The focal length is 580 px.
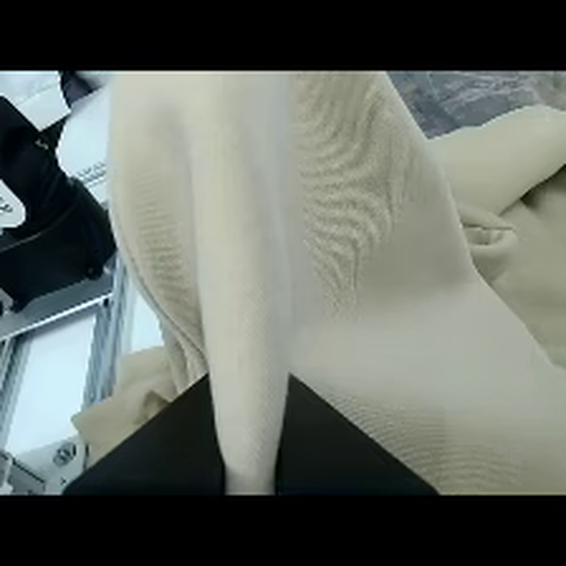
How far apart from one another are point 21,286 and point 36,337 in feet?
0.195

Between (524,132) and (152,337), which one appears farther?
(152,337)

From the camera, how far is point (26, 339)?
66.3cm

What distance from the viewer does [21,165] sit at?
1.710 ft

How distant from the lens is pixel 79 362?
585mm

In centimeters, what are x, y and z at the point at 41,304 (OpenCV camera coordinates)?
(-23.2, -1.0, 65.7)

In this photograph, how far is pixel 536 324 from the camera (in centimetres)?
35.2

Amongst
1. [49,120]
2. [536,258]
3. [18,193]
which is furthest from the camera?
[49,120]

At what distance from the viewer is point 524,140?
0.401 meters

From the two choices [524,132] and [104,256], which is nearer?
[524,132]

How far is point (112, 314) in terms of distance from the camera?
605mm

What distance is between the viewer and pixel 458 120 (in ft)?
1.808

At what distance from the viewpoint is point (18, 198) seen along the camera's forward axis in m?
0.524

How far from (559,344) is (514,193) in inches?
4.51

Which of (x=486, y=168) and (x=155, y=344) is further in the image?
(x=155, y=344)

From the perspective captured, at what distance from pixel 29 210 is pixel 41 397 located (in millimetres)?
183

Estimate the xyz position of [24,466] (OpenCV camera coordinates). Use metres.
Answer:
(-0.179, 0.124, 0.469)

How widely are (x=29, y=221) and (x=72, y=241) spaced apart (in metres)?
0.055

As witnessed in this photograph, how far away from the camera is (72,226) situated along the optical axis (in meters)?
0.589

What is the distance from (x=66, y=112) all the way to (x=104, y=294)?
22.04 inches

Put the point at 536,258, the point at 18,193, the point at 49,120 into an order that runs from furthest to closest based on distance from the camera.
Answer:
the point at 49,120, the point at 18,193, the point at 536,258

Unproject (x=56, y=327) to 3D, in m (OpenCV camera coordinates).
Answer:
(-0.212, 0.015, 0.649)

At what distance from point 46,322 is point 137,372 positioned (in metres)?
0.182
